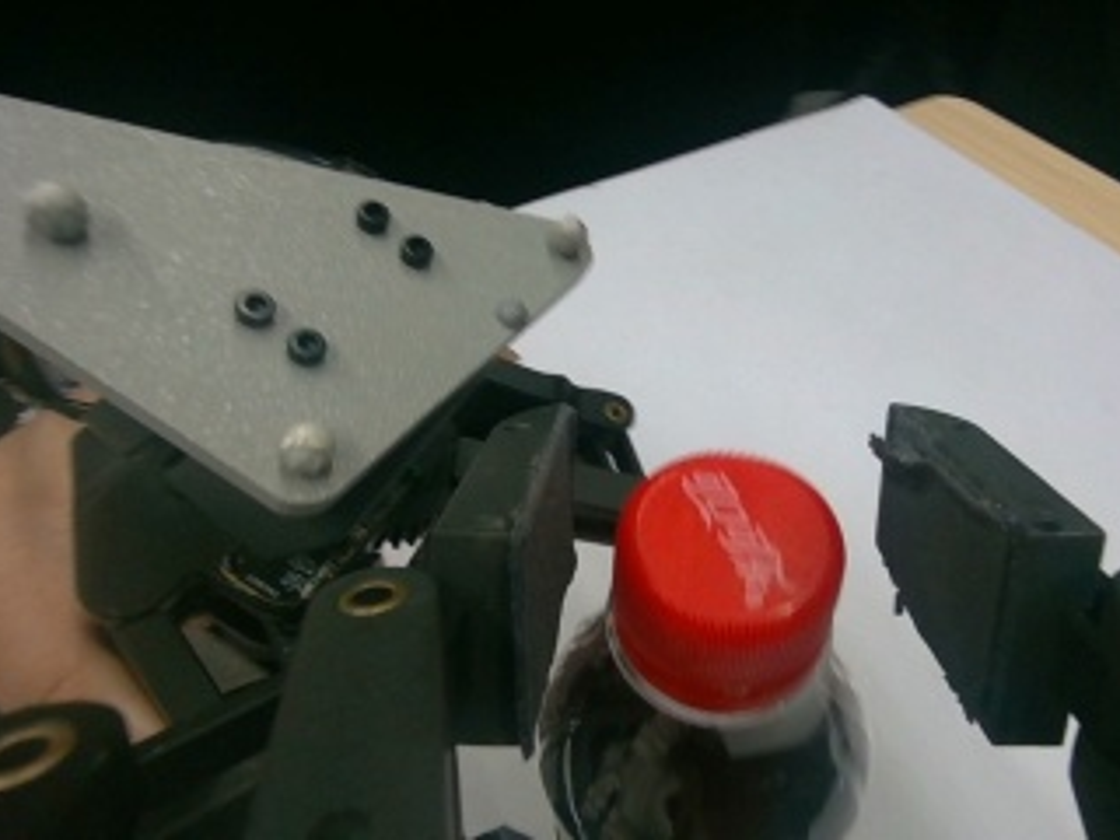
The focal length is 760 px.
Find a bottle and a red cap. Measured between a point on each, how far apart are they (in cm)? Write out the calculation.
Bottle: pixel (701, 722), depth ≈ 9.2 cm
Red cap: pixel (729, 533), depth ≈ 8.6 cm
Difference across the image ≈ 2.4 cm
Depth difference = 9.2 − 8.6 = 0.6 cm
Distance = √(difference across the image² + depth difference²) = √(2.4² + 0.6²) = 2.5 cm
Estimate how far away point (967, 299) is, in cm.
43.5
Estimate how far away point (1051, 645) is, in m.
0.09
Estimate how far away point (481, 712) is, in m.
0.09
